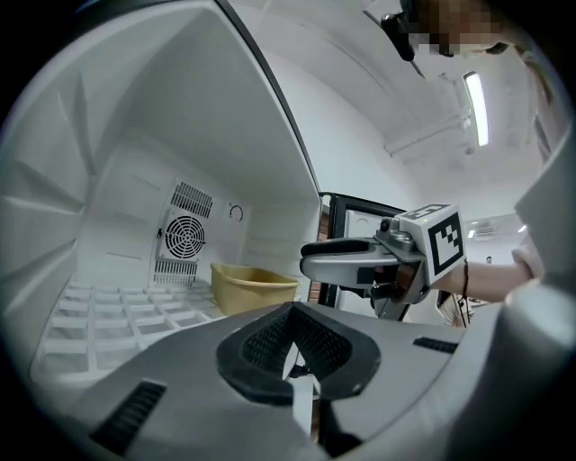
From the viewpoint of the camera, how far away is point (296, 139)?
0.163 metres

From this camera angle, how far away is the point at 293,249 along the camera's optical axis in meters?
0.326

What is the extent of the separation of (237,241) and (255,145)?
10.20 inches

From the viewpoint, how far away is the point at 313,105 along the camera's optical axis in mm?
881

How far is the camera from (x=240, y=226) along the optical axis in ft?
1.209

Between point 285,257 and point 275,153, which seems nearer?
point 275,153

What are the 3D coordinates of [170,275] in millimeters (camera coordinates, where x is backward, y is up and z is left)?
(-199, -84, 221)

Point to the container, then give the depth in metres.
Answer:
(252, 286), 0.140 metres

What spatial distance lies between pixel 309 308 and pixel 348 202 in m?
0.285

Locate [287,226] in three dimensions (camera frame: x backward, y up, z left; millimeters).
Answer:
(-344, 12, 4)

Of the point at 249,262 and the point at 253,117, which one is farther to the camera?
the point at 249,262

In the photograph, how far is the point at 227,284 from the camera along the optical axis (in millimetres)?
141

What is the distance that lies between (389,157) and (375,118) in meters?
0.578

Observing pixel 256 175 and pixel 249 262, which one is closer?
pixel 256 175

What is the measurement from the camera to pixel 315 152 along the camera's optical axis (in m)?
0.826

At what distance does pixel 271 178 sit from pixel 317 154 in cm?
74.3

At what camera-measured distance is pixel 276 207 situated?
0.365 m

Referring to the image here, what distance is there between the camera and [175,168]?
192 mm
